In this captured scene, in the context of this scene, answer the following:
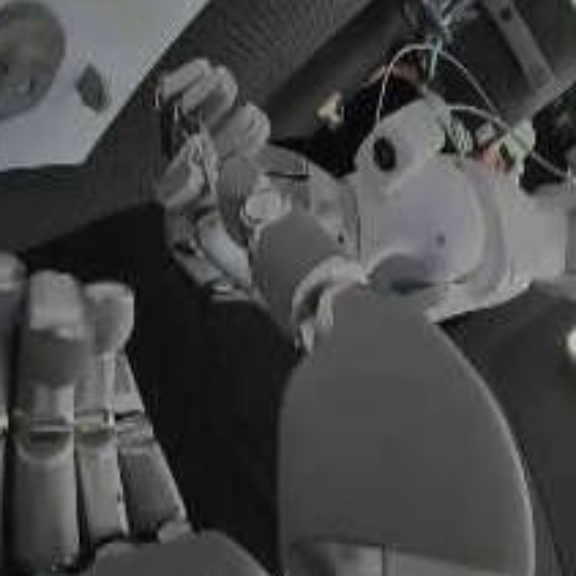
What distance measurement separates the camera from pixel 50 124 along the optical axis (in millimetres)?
221

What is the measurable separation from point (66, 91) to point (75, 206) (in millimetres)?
208

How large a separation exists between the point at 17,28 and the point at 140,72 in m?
0.158

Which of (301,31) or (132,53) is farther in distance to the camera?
(301,31)

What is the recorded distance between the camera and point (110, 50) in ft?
0.705

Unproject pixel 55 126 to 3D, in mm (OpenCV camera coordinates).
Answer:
(-167, -102, 229)

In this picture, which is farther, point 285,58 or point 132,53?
point 285,58

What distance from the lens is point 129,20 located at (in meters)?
0.206

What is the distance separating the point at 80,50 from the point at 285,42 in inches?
14.57

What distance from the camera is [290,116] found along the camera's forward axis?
1.518 m

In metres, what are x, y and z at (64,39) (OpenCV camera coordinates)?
(-0.110, -0.109, 0.154)

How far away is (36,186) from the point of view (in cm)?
27.6

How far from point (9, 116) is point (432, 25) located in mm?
1328

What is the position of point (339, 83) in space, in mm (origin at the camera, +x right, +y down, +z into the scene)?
(247, -704, 1537)

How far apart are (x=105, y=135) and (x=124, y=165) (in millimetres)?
103

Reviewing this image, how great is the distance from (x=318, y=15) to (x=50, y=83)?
44.0 centimetres

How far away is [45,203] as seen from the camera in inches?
12.37

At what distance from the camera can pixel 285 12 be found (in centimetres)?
40.6

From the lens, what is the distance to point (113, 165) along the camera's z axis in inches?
15.35

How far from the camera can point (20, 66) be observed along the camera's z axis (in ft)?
0.432
